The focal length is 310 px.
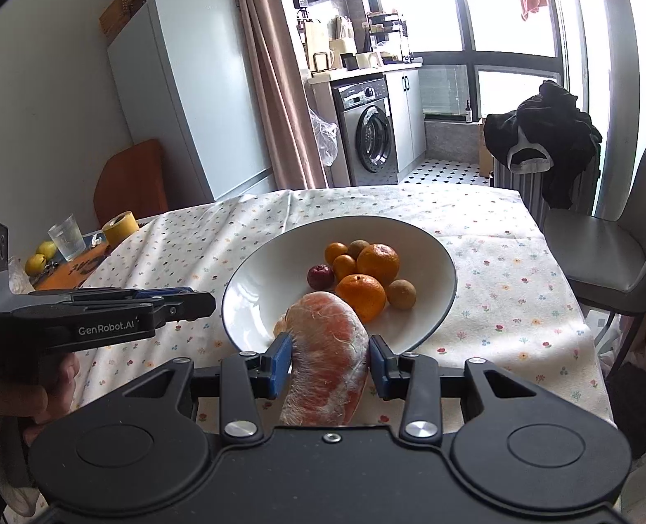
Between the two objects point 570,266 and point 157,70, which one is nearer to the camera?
point 570,266

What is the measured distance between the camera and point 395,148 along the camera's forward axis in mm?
2101

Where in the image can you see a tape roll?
(120, 226)

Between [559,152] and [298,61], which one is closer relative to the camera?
[559,152]

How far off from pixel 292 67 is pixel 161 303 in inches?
51.27

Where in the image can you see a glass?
[67,241]

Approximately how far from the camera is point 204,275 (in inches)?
15.26

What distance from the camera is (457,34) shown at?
6.241 feet

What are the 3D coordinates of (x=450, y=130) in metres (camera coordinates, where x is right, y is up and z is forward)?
(1.117, 1.165, 2.377)

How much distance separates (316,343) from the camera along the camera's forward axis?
5.06 inches

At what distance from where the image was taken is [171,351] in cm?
28.6

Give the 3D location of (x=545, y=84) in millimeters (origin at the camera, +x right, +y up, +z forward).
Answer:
(806, 658, 763)

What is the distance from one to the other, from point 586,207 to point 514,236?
97.4 cm

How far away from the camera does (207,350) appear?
11.04 inches

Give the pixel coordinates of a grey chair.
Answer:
(604, 258)

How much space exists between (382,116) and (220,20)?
128.4 cm

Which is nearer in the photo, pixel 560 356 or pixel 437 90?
pixel 560 356

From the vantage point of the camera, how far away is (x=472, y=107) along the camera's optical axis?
223.0cm

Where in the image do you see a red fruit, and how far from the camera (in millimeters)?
[321, 275], 304 millimeters

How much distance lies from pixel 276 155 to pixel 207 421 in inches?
47.45

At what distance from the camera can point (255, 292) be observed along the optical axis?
30.3cm
